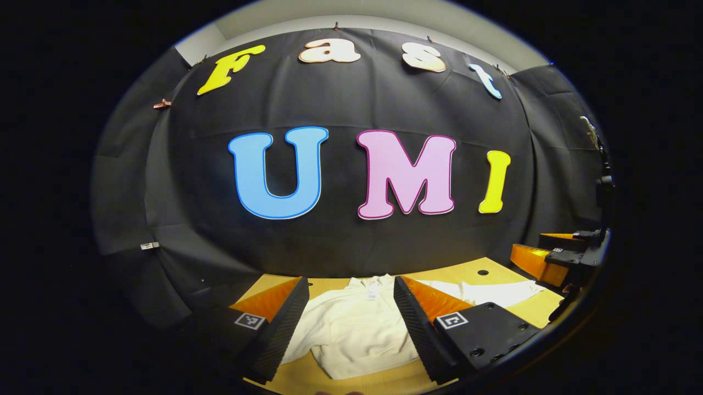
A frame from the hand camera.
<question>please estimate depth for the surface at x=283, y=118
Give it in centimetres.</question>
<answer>It's roughly 46.5 centimetres from the lens.</answer>
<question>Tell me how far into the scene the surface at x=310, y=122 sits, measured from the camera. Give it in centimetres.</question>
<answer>Around 47.3 centimetres.</answer>
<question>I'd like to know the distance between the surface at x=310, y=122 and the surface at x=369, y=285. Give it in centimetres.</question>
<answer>Around 67.1 centimetres, point to point.</answer>
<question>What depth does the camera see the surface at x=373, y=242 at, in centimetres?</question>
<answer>58.6 centimetres, roughly.</answer>
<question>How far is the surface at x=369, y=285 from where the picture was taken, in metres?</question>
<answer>The camera is 0.595 metres from the surface at x=369, y=285.</answer>
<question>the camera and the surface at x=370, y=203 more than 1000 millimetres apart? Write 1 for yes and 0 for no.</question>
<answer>0</answer>
